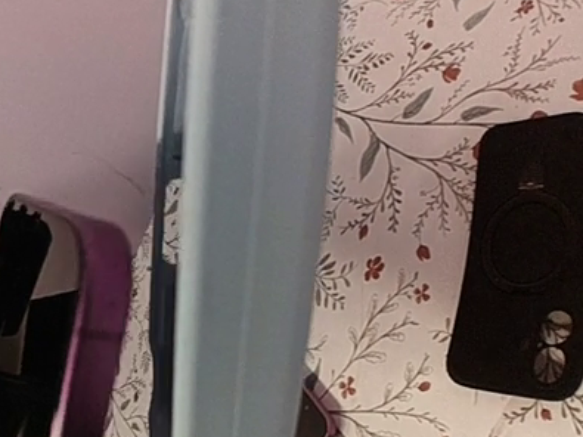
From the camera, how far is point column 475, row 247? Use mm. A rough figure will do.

approx. 264 mm

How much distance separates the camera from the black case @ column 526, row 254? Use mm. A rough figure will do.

approx. 240 mm

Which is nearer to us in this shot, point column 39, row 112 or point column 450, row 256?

point column 450, row 256

